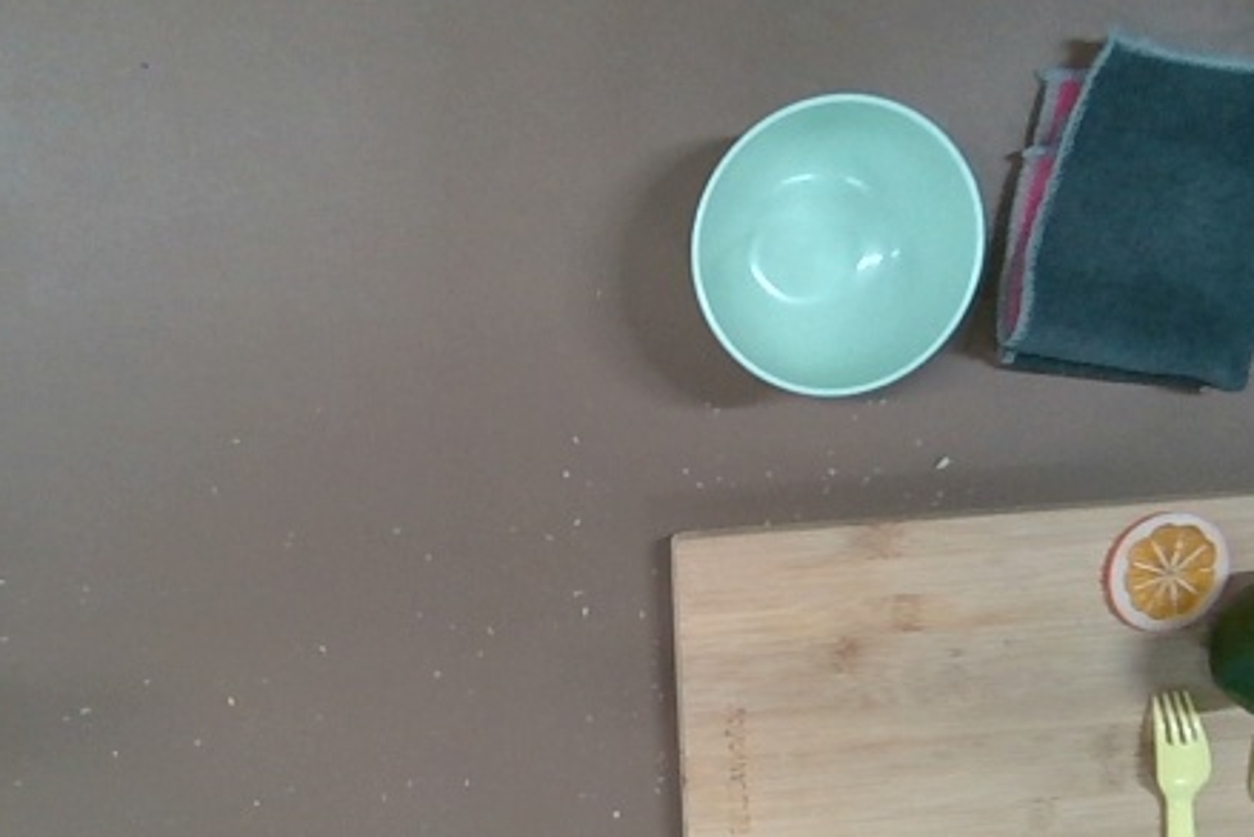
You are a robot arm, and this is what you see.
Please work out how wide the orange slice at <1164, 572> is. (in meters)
It measures about 0.057 meters.

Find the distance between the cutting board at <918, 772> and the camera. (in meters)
Roughly 0.546 meters from the viewpoint.

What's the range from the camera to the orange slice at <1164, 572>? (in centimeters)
The orange slice at <1164, 572> sits about 51.9 centimeters away.

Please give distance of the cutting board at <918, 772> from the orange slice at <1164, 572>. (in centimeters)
Somewhere around 14.9 centimeters.

